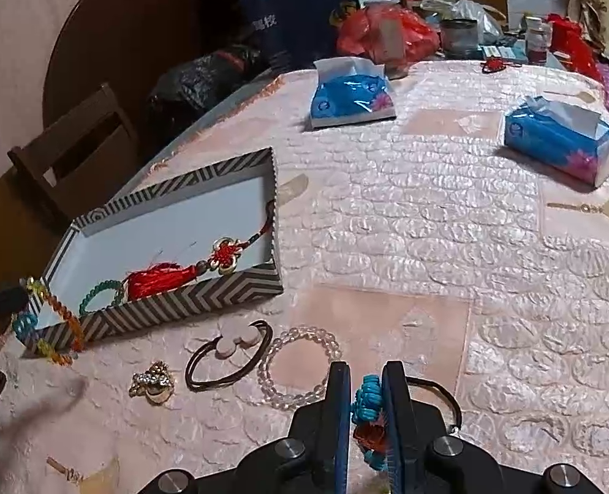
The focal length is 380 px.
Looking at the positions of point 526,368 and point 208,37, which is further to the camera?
point 208,37

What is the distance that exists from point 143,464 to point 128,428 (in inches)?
1.48

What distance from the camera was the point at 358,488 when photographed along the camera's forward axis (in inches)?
7.12

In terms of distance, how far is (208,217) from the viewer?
0.45 meters

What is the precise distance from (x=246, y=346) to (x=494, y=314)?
0.623 ft

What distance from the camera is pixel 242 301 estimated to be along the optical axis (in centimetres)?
31.9

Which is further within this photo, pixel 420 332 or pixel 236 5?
pixel 236 5

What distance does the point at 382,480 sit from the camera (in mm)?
181

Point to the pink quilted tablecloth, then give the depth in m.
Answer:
(537,302), 0.240 m

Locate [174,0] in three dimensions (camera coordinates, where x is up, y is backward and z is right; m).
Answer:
(0.931, -1.151, -0.523)

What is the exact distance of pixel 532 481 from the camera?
0.190ft

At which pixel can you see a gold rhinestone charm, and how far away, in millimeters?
(152, 379), 275 millimeters

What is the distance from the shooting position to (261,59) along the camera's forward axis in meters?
1.17

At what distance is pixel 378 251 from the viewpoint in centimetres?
32.6

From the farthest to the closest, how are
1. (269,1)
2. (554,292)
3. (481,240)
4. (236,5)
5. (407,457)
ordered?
(236,5) > (269,1) > (481,240) > (554,292) > (407,457)

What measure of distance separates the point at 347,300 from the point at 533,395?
157 mm

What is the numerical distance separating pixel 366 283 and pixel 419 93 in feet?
1.50

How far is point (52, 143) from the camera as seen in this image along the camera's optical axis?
76.0 cm

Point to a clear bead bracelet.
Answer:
[300,365]

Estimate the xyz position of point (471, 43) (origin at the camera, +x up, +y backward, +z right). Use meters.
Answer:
(0.478, -0.712, 0.361)
